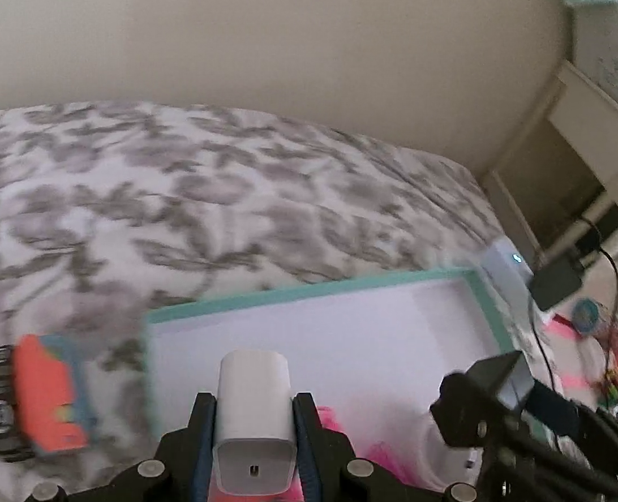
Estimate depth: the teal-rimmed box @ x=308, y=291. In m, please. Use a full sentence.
From the lens, the teal-rimmed box @ x=308, y=291 is about 0.230 m away.
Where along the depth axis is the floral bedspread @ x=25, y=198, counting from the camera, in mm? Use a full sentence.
The floral bedspread @ x=25, y=198 sits 227 mm from the camera.
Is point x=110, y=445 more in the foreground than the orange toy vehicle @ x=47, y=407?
No.
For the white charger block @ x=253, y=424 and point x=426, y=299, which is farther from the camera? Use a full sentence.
Between the white charger block @ x=253, y=424 and point x=426, y=299, the object deeper in the scene is point x=426, y=299.
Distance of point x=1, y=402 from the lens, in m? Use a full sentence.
Point x=1, y=402 is at a depth of 0.116 m.
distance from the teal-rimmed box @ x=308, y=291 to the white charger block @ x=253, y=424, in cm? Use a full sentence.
distance from the teal-rimmed box @ x=308, y=291 to the white charger block @ x=253, y=424 is roughly 13.9 cm
